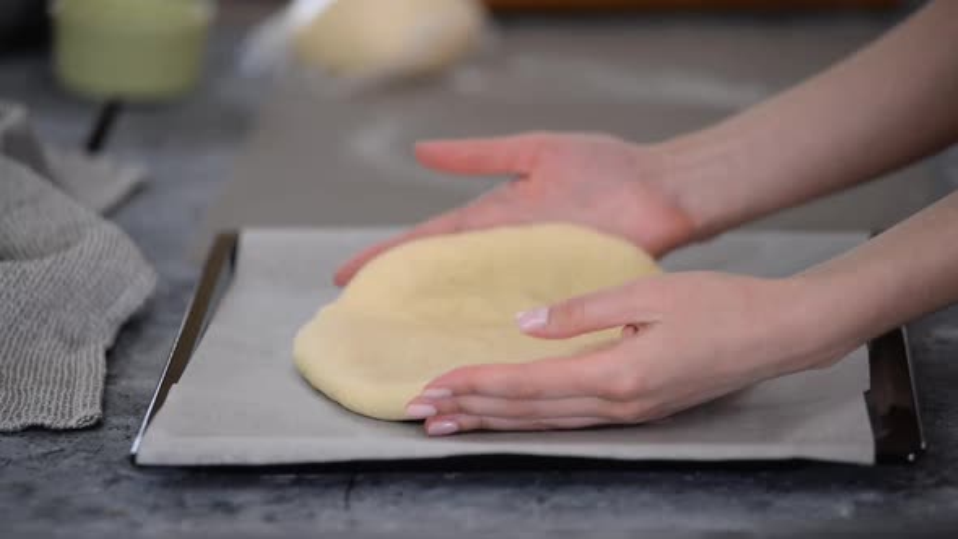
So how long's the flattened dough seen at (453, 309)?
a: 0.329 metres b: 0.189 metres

b

